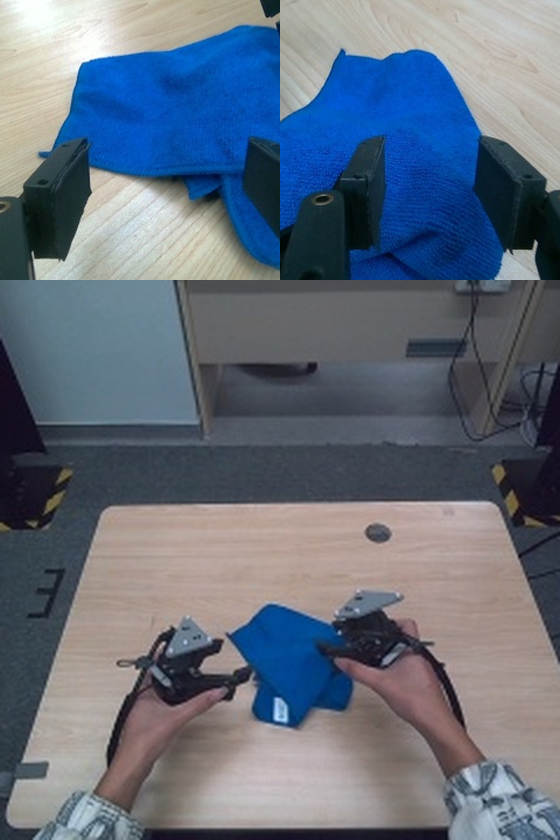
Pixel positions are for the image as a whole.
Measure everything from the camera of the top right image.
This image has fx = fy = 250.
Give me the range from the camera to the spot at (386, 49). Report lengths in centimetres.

24.6 cm or so.

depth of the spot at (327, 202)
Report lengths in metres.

Roughly 0.065 m from the viewpoint.

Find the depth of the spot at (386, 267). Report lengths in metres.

The camera is 0.114 m from the spot at (386, 267).

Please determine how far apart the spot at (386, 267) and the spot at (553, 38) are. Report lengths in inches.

Estimated: 10.6 in.

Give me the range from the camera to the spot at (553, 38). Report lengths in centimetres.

About 26.6 cm.

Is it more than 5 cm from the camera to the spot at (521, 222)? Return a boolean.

True

